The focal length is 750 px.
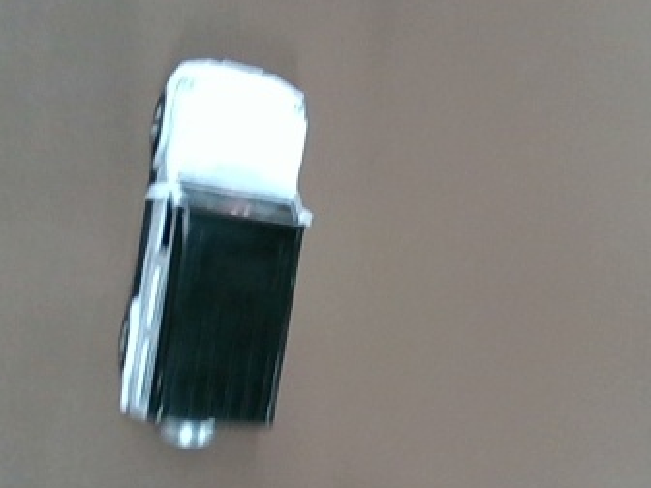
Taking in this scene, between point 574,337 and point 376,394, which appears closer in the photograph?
point 376,394

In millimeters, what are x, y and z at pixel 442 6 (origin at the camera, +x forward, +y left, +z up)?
(316, -49, 98)

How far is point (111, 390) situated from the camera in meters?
0.274

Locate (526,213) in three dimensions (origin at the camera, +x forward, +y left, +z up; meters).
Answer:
(0.338, -0.091, 0.013)

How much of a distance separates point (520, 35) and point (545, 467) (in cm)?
20.0

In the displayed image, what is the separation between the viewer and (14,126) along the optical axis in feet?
0.846

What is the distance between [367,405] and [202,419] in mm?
88

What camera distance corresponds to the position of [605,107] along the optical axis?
1.154 feet

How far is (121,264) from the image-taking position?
10.75 inches

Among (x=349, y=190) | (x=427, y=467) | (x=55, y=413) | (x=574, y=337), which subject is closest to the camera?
(x=55, y=413)

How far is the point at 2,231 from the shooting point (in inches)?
10.17

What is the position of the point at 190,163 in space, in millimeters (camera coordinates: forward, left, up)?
(243, 43, 25)

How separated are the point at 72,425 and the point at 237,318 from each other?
0.253 feet

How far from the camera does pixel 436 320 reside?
32.4cm

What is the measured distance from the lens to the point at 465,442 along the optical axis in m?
0.333

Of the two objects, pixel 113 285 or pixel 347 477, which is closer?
pixel 113 285

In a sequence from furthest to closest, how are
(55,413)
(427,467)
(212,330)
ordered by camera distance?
(427,467) → (55,413) → (212,330)

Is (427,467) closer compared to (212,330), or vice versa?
(212,330)

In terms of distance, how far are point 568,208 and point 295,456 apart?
16.8cm

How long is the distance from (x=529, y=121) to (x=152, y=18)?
0.548 feet

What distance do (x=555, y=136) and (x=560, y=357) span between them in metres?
0.103

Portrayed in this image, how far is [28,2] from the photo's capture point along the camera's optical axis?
258mm

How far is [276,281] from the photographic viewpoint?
0.253m
